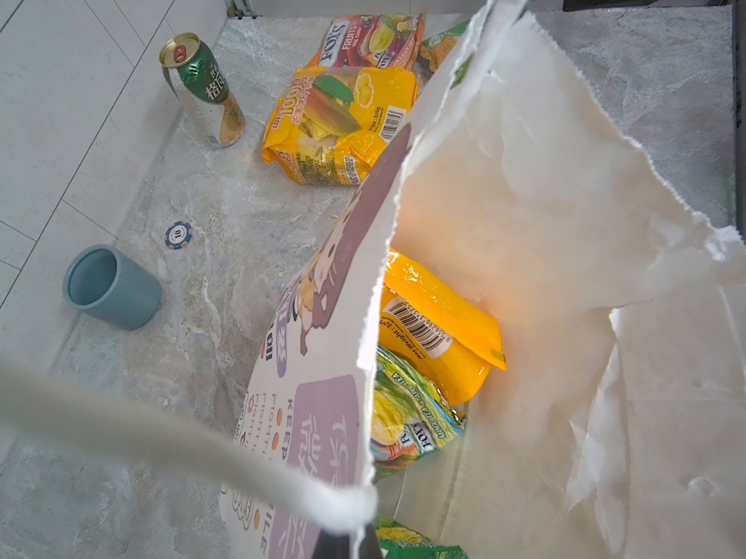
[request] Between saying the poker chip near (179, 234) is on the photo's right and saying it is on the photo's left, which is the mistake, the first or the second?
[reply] The first
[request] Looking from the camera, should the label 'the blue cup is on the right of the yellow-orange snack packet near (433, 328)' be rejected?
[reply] Yes
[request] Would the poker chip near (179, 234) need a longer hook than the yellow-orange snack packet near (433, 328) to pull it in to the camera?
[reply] Yes
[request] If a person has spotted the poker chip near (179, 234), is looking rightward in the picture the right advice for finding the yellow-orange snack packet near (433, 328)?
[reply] Yes
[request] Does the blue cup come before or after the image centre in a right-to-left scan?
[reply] After
